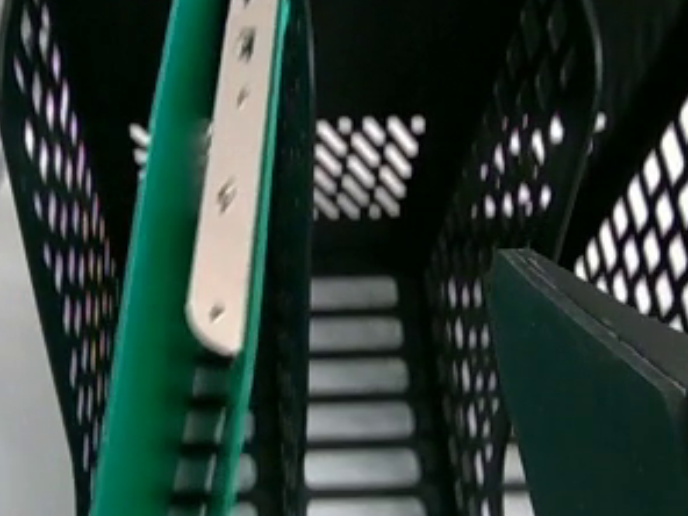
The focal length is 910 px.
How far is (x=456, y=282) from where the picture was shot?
0.43 meters

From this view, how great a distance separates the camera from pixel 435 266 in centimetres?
47.3

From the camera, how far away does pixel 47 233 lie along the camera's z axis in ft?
0.94

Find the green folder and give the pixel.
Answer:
[147,412]

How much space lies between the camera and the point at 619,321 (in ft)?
0.37

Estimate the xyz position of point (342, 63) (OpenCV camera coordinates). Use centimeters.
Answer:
(-0.1, -7.7, 35.8)

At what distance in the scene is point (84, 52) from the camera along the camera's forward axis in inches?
12.81

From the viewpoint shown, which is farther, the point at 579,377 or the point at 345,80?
the point at 345,80

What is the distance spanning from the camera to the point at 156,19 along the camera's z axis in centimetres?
33.2

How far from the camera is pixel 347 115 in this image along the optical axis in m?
0.39

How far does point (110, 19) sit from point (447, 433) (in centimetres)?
26.3

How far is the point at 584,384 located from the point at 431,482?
36.1cm

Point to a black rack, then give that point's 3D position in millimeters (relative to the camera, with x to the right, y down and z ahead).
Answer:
(677, 133), at (132, -50, 370)

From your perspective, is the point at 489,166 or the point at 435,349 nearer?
the point at 489,166

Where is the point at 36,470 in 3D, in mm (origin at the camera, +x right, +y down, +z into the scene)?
(-153, 105, 450)

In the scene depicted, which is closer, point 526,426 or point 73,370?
point 526,426

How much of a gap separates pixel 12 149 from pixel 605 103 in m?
0.25

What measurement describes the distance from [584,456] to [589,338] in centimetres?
1.5

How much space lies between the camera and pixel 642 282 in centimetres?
42.1
